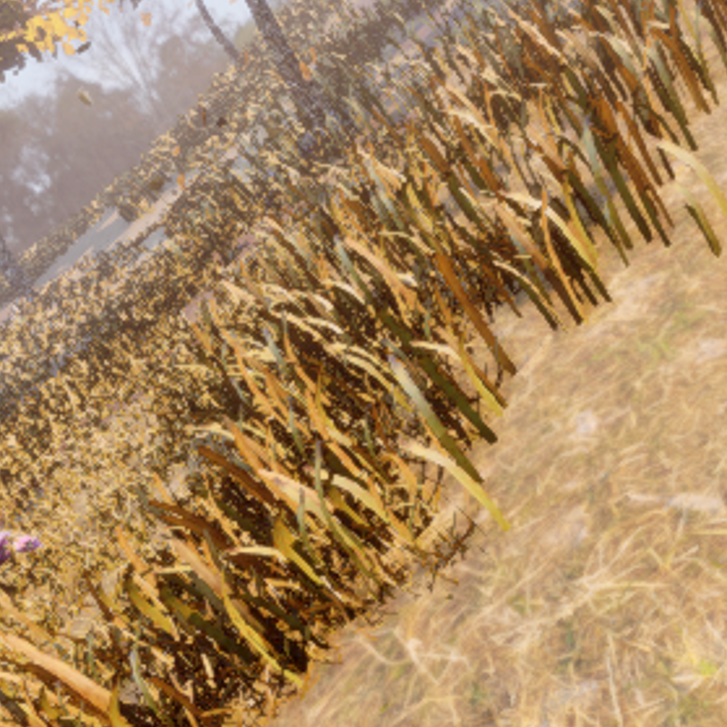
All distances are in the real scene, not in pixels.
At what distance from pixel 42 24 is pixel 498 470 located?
39590 mm

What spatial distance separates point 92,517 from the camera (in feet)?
37.3

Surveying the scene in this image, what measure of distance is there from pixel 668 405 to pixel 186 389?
845 centimetres

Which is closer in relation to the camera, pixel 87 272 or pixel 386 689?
pixel 386 689

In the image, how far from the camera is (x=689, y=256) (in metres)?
6.20

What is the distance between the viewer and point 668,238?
262 inches

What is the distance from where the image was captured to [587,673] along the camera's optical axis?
11.7ft

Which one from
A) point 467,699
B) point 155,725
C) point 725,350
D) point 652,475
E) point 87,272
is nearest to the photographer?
point 467,699

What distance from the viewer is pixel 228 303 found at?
15.6 m

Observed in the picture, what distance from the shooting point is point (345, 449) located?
6616 mm

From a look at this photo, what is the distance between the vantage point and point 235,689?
5589 millimetres

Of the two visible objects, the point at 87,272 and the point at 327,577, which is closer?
the point at 327,577

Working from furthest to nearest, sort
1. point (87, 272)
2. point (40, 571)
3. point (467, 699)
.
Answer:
point (87, 272) > point (40, 571) > point (467, 699)

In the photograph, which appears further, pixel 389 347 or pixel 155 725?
pixel 389 347

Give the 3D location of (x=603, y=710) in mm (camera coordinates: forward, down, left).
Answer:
(3347, 1519, -1046)

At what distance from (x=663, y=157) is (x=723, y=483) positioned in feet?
14.0

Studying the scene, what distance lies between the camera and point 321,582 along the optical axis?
534 cm

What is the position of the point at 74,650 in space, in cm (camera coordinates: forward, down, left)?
(769, 264, 258)

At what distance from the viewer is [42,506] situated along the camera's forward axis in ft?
43.5

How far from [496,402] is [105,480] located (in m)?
8.19

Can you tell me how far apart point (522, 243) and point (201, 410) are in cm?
671

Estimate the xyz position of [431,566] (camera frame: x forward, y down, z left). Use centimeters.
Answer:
(482, 122, -41)

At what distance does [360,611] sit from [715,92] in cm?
605
